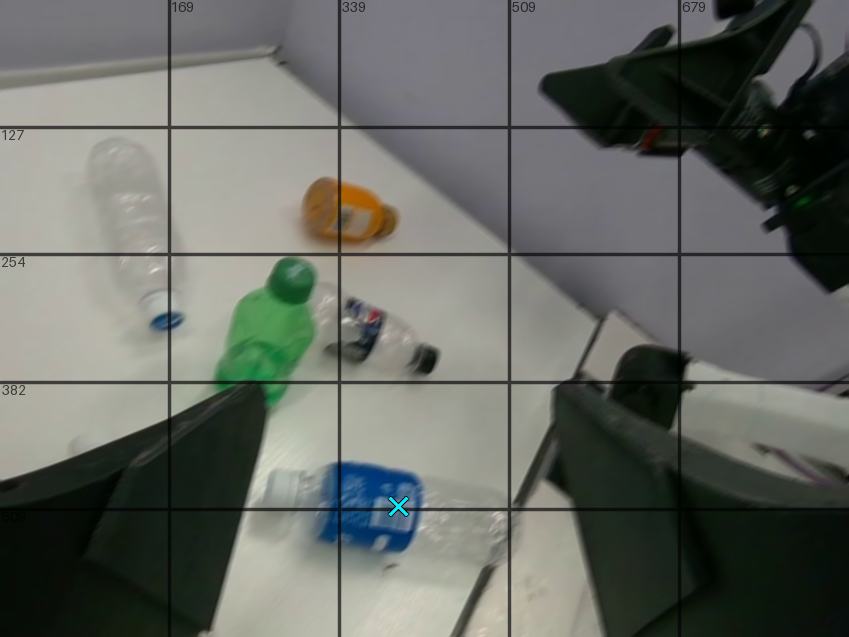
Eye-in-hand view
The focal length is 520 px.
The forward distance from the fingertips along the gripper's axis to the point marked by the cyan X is 60 mm.
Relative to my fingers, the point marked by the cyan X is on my left.
